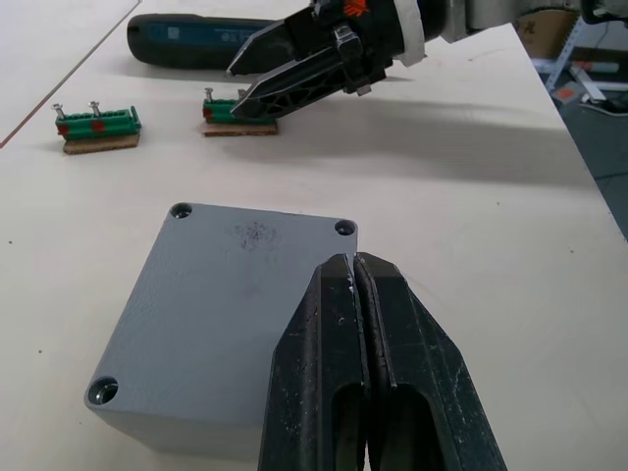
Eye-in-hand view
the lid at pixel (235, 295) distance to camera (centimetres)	11.7
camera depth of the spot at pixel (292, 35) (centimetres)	24.4
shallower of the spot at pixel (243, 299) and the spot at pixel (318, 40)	spot at pixel (243, 299)
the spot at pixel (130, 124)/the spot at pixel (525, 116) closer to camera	spot at pixel (130, 124)
